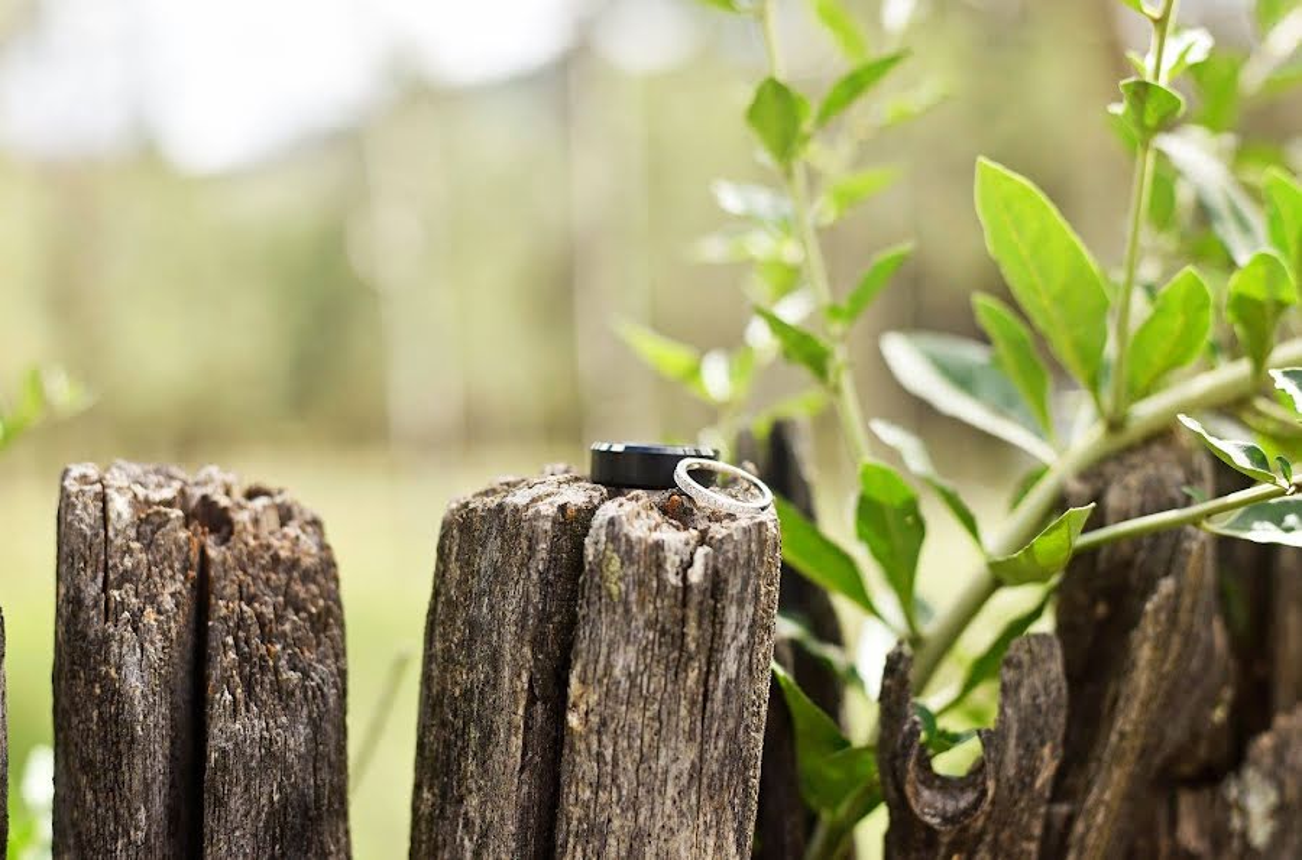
What is the longest dimension of the silver wedding ring @ (715, 495)? (Unit: m)
Answer: 0.02 m
Please give distance of the small new leaf @ (1046, 269) from the silver wedding ring @ (715, 495).
[A] 0.22 m [B] 0.15 m [C] 0.33 m [D] 0.10 m
Answer: D
what depth is the small new leaf @ (1046, 269) at
[A] 0.17 m [B] 0.04 m [C] 0.37 m [D] 0.08 m
Answer: C
Can the hand, opened 0.04 m, get around the small new leaf @ (1046, 269)?
[A] No [B] Yes
Answer: B
Need the small new leaf @ (1046, 269)'s length.
[A] 0.05 m [B] 0.03 m [C] 0.08 m
Answer: A
What's the depth of the silver wedding ring @ (715, 495) in this frame?
[A] 0.21 m [B] 0.09 m [C] 0.13 m [D] 0.32 m
Answer: D
